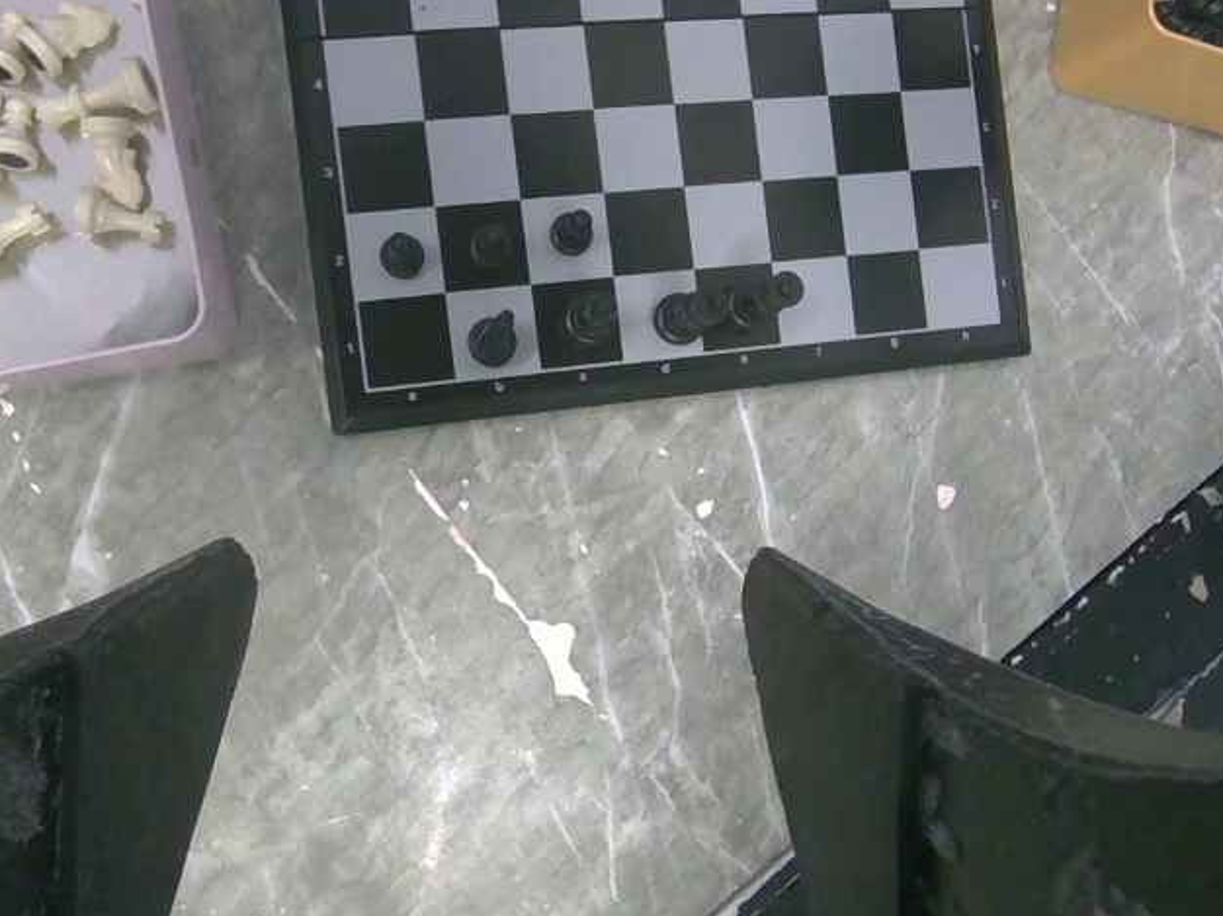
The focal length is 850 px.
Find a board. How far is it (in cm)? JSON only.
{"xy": [759, 120], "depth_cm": 32.4}
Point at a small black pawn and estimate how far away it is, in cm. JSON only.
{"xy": [401, 250], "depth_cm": 29.8}
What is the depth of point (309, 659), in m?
0.317
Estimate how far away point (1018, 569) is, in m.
0.361
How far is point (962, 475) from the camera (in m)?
0.357
